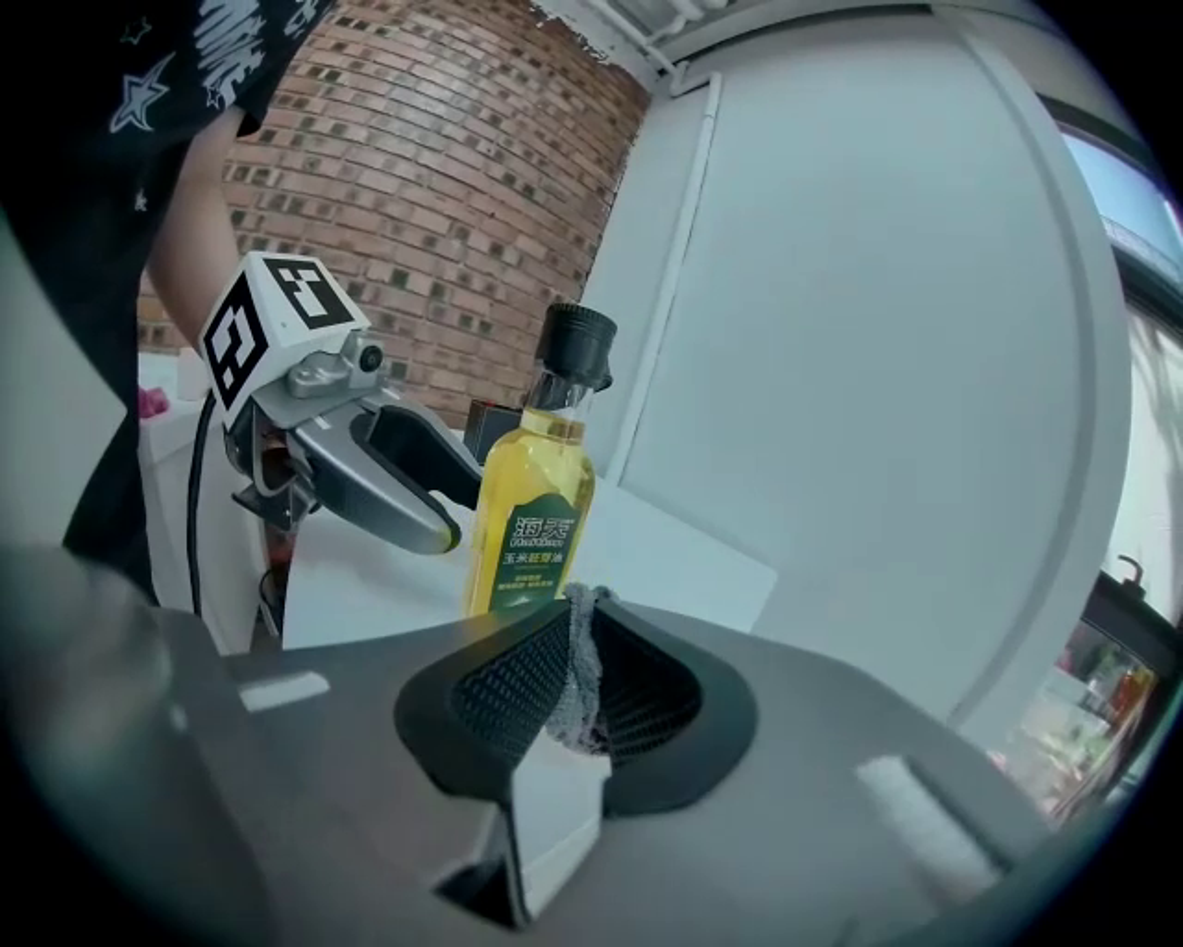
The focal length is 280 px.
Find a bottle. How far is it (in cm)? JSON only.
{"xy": [540, 478], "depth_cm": 11.5}
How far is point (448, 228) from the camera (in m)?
0.560
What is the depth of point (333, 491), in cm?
10.5
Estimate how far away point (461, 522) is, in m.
0.304
